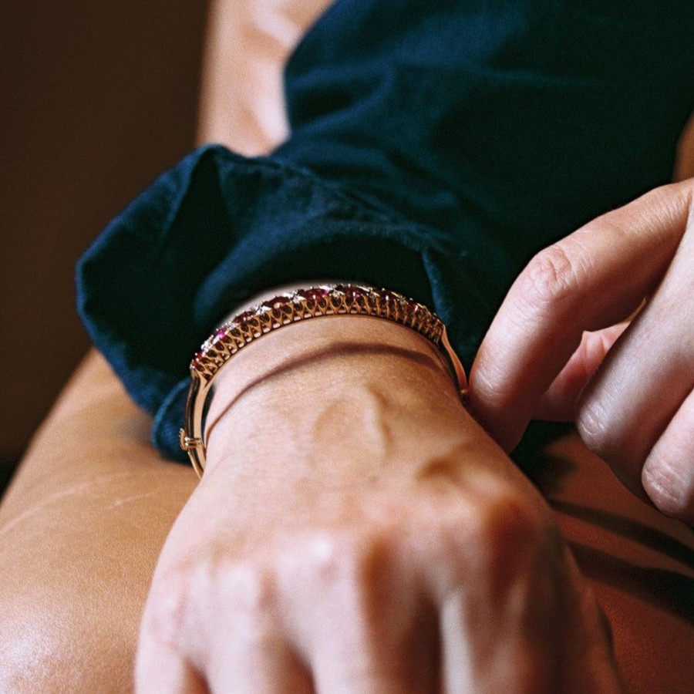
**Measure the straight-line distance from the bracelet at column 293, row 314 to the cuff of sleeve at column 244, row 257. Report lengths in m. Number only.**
0.052

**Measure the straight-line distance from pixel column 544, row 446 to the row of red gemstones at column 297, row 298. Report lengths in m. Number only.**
0.095

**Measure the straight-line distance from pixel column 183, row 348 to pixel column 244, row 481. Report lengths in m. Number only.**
0.121

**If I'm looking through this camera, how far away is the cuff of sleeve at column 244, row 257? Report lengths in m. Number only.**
0.320

